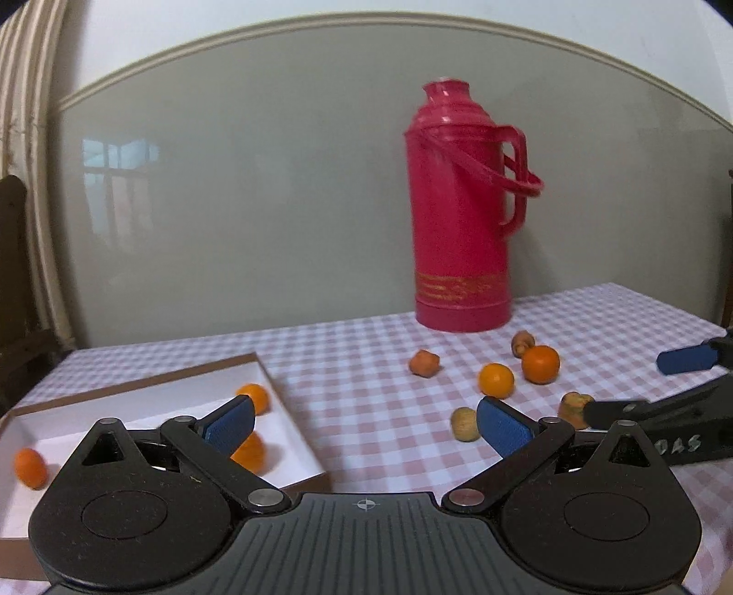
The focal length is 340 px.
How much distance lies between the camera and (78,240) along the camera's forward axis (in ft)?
1.61

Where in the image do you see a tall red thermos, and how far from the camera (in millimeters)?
[463,206], 416 millimeters

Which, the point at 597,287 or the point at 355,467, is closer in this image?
the point at 355,467

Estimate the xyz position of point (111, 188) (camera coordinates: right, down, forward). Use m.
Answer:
(-0.474, -0.238, 0.474)

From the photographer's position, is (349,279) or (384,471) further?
(349,279)

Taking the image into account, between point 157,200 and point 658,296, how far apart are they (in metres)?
1.14

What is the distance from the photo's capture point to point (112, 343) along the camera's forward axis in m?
0.56

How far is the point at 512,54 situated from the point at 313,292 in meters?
0.60

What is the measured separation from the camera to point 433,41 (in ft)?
1.48

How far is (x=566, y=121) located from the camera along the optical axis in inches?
20.01

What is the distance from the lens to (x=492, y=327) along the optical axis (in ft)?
1.53

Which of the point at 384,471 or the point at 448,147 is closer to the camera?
the point at 384,471

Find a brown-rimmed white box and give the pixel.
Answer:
(288, 422)

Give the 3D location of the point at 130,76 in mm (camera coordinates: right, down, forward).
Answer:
(-447, -458, 411)

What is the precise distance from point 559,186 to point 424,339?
0.41 metres

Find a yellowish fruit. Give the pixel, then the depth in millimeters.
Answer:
(464,424), 248 millimeters

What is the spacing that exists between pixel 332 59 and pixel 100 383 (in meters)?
0.62

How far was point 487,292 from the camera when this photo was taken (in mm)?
453

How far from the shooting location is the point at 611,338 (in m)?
0.38

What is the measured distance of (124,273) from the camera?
1.718 ft
